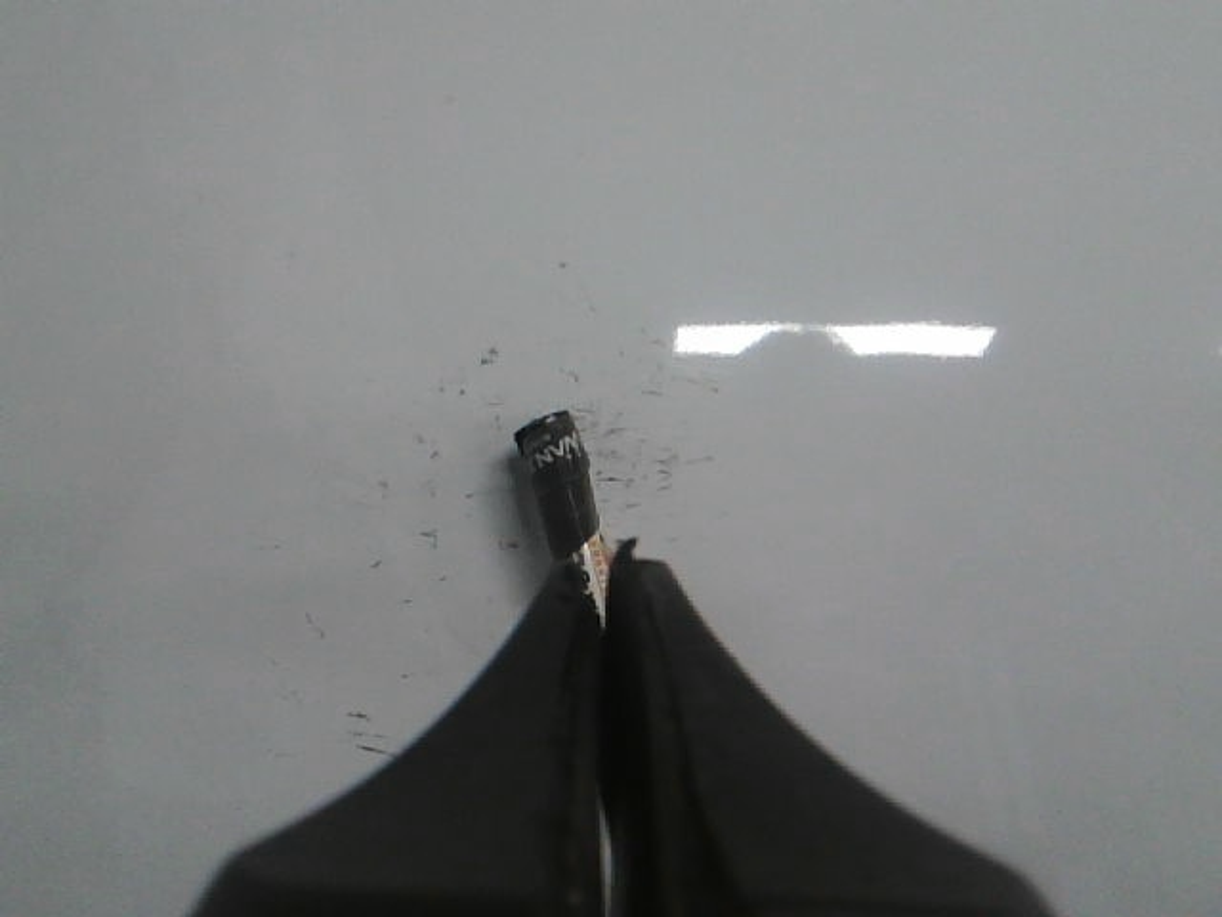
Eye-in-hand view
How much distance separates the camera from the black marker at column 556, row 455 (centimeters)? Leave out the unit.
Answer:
30
